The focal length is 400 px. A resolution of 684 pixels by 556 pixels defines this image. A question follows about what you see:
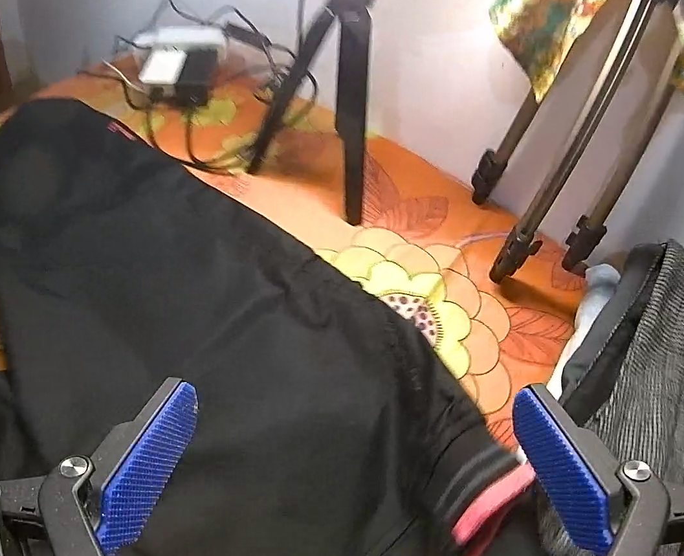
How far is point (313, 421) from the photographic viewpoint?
21.1 cm

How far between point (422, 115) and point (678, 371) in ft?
1.024

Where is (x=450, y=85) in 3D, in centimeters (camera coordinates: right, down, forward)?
(9.7, -17.4, 32.3)

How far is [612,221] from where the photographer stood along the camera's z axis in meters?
0.293

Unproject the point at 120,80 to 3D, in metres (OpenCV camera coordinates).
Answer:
(-0.308, -0.272, 0.445)

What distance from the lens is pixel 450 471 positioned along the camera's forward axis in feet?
0.555

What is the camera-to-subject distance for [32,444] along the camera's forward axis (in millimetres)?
164

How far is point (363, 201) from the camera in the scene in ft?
1.031

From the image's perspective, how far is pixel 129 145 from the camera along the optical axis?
0.346 meters

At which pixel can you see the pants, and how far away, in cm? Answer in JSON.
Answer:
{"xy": [220, 318], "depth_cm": 25.1}

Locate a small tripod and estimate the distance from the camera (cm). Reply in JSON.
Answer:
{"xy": [350, 78], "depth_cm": 25.8}

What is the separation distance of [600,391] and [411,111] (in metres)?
0.303

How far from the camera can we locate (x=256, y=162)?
339 millimetres

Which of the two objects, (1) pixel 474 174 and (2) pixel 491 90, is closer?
(2) pixel 491 90

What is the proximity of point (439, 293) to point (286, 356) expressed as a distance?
0.410ft

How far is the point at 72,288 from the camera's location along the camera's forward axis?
0.245m

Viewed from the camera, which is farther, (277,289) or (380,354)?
(277,289)

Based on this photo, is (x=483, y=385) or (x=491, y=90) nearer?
(x=483, y=385)

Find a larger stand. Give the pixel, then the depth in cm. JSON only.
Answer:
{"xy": [575, 156], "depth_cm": 21.7}

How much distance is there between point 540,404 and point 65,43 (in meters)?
1.288
